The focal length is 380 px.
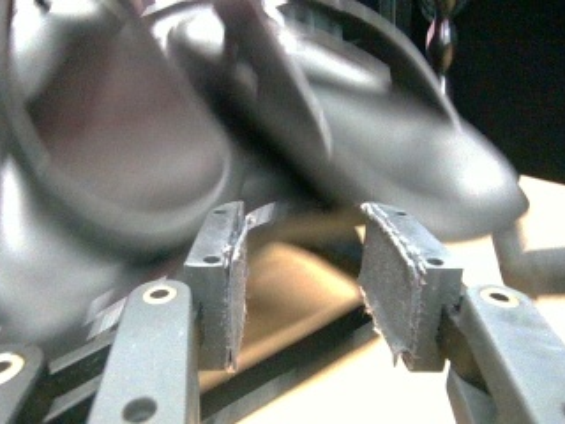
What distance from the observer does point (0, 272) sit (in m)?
0.158

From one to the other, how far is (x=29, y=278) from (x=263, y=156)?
0.394ft

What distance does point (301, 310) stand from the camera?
0.962ft

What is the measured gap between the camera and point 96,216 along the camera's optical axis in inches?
6.41

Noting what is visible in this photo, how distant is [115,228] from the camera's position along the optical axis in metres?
0.160

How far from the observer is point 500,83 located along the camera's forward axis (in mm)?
1293

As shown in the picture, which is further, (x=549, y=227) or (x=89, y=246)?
(x=549, y=227)

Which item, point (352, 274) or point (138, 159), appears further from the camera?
point (352, 274)

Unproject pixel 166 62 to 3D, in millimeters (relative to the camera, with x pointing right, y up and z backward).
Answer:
(-69, 89, -226)

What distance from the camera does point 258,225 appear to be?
180 mm

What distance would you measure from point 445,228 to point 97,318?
13.8 cm

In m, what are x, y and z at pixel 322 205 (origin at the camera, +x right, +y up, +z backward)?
(0.019, 0.003, -0.189)

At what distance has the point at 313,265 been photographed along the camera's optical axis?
1.126 feet

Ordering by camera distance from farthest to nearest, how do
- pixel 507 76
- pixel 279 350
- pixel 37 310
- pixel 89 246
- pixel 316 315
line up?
pixel 507 76, pixel 316 315, pixel 279 350, pixel 89 246, pixel 37 310

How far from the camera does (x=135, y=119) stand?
204 millimetres

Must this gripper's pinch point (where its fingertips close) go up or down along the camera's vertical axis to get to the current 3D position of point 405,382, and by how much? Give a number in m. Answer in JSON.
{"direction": "down", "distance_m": 0.098}

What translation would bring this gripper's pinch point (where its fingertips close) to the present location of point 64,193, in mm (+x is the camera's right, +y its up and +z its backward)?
(-105, 11, -58)

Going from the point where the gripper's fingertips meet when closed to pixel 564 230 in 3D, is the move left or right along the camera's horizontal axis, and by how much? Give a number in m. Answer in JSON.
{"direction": "right", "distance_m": 0.248}

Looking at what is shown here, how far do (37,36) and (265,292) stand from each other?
247mm

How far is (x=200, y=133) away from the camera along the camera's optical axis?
0.650 feet

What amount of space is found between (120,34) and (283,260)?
22.3 centimetres

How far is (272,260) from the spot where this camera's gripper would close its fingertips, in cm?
25.1

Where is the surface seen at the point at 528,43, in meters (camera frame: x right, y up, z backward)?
(0.746, 0.512, -1.182)

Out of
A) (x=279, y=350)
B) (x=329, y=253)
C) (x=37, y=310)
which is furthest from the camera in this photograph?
(x=329, y=253)

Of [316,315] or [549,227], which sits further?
[549,227]

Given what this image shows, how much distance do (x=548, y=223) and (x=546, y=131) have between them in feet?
3.450

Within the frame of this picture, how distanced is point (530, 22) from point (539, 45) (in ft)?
0.243
